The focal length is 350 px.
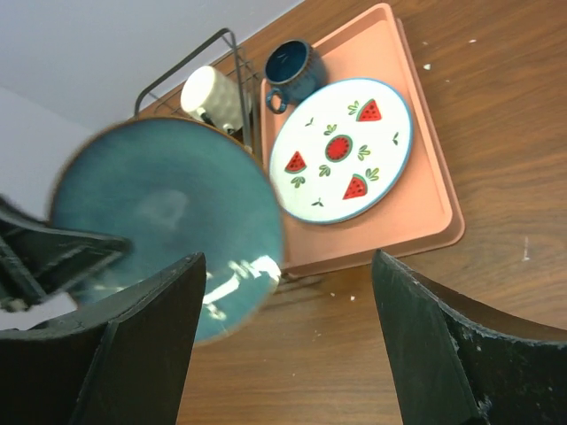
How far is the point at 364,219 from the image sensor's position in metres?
0.418

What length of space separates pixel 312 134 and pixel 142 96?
1.222 feet

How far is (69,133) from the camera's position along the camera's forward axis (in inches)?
36.07

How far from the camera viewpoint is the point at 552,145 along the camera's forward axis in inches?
13.49

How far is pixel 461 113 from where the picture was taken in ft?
1.332

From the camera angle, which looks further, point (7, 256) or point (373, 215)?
point (373, 215)

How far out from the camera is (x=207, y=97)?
20.86 inches

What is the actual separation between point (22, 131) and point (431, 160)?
921 millimetres

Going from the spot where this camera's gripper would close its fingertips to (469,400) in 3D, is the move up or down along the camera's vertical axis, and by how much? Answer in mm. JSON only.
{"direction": "down", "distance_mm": 19}

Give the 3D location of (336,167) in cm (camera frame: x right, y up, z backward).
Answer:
(5.9, 6.5, -45.2)

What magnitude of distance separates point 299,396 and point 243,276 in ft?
0.655

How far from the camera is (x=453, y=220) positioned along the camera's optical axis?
34.6 centimetres

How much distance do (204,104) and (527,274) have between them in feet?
1.543

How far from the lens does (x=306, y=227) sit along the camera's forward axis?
1.519 ft

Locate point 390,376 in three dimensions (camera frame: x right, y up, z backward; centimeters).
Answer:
(10.6, -16.9, -36.8)

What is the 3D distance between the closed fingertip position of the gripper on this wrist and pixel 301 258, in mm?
306

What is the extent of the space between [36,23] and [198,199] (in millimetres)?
648

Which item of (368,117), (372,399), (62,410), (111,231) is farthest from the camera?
(368,117)

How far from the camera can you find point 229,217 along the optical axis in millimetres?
313

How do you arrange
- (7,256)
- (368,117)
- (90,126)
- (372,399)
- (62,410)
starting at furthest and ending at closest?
(90,126) → (368,117) → (372,399) → (7,256) → (62,410)

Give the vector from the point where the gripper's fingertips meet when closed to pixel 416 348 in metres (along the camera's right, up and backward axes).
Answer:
(0.037, -0.019, 0.053)

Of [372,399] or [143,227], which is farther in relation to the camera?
[372,399]

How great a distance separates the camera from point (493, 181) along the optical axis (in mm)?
365

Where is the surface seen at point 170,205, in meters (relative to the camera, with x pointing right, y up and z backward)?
(-0.109, 0.011, -0.316)

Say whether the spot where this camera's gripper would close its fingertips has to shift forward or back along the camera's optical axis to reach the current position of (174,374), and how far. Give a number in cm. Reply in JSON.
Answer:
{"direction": "back", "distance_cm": 3.9}

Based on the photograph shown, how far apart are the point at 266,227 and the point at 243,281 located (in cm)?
5.4
